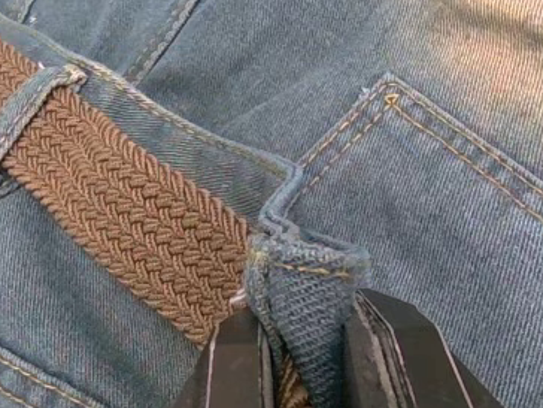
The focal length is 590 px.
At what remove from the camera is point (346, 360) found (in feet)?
0.241

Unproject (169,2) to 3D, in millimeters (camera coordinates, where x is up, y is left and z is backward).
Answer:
(63, 32, -190)

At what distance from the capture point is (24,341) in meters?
0.129

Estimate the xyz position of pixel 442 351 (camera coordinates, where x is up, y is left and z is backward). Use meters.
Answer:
(-0.018, -0.020, -0.069)

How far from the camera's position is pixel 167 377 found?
11.7 centimetres

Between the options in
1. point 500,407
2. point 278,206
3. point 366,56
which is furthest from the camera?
point 366,56

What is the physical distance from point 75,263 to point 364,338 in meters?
0.085

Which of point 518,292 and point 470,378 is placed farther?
point 518,292

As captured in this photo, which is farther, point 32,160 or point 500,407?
point 32,160

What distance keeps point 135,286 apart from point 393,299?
5.9 cm

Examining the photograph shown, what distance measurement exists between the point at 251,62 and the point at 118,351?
9.2 cm

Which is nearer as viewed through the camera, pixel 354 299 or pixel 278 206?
pixel 354 299

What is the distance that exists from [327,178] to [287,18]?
5.8 centimetres

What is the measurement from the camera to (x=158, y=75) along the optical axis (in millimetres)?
176

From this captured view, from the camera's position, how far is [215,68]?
17.4cm

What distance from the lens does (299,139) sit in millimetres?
153

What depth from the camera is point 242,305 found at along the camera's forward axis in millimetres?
88

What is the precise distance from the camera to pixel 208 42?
177 millimetres

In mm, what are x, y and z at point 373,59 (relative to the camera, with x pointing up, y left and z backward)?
(39, -28, -164)

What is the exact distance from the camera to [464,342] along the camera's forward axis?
116mm

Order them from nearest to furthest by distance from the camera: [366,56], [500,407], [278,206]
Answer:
[500,407]
[278,206]
[366,56]

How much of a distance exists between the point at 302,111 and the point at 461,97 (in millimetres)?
41
